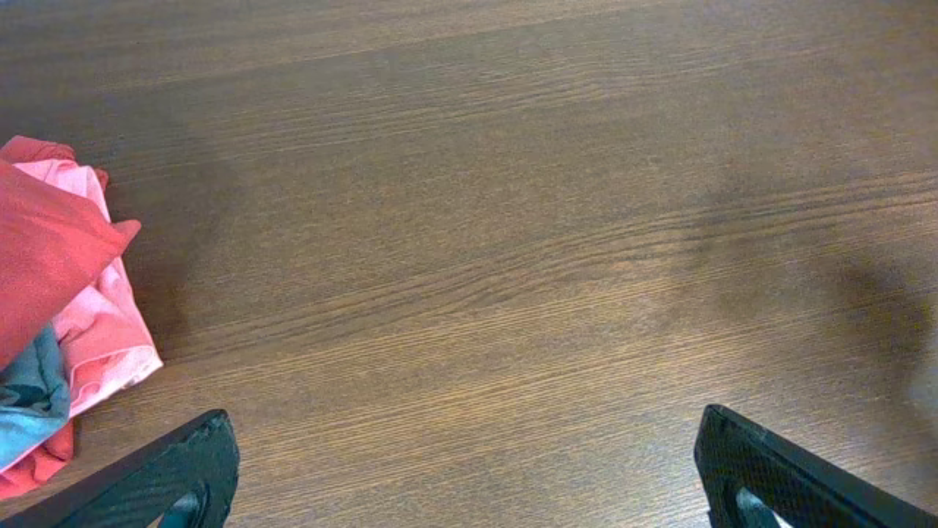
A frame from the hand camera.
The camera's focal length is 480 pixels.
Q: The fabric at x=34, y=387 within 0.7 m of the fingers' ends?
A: yes
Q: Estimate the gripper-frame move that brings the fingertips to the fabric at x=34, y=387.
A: 0.242 m to the left, 0.104 m down, 0.134 m forward
